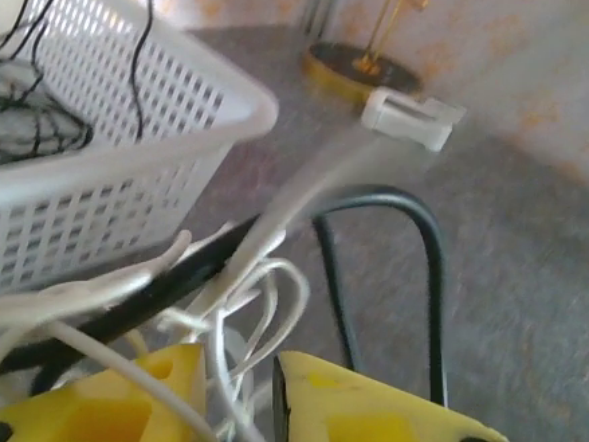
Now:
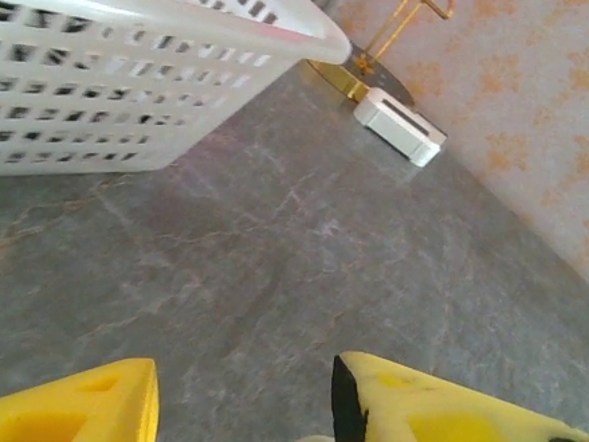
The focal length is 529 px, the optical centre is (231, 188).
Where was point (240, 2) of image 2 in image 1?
[194, 92]
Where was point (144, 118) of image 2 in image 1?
[131, 214]
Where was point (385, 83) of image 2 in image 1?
[392, 77]
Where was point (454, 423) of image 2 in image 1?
on the gripper
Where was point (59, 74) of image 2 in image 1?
[49, 215]
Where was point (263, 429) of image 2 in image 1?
[269, 431]
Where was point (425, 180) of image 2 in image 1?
[444, 163]
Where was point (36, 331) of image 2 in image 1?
hidden
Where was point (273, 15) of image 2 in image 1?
[219, 97]
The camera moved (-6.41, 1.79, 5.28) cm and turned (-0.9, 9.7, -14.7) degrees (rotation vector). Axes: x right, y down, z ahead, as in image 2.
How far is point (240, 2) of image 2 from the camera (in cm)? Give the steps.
Same point in image 1: (194, 92)
Lens distortion: small
Without the rotation = (194, 92) rotated by (0.9, -9.7, 14.7) degrees = (130, 63)
Shift in x = 130 - 240 = -110 px
Pixels from centre = 130 - 231 = -101 px
Depth = (focal length · move right - pixels from centre · move ahead) / shift = (529 · (-6.41) - (-101) · 5.28) / (-110) = (-3390.89 - (-533.28)) / (-110) = -2857.61 / (-110) = 26.0 cm
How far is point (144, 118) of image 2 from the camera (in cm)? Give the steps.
Same point in image 1: (131, 214)
Lens distortion: small
Without the rotation = (131, 214) rotated by (0.9, -9.7, 14.7) degrees = (33, 167)
Shift in x = 33 - 144 = -111 px
Pixels from centre = 33 - 231 = -198 px
Depth = (focal length · move right - pixels from centre · move ahead) / shift = (529 · (-6.41) - (-198) · 5.28) / (-111) = (-3390.89 - (-1045.44)) / (-111) = -2345.45 / (-111) = 21.1 cm
